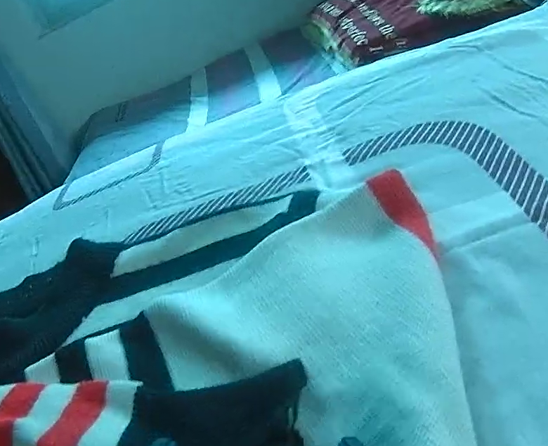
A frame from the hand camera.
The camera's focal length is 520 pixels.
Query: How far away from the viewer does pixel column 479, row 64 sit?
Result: about 38.6 cm
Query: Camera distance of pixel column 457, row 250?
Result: about 23.2 cm
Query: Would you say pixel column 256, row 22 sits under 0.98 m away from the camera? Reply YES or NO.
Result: NO
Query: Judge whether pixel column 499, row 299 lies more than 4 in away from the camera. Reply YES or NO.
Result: YES
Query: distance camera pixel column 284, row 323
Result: about 20.8 cm
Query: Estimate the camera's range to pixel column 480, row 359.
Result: about 18.2 cm
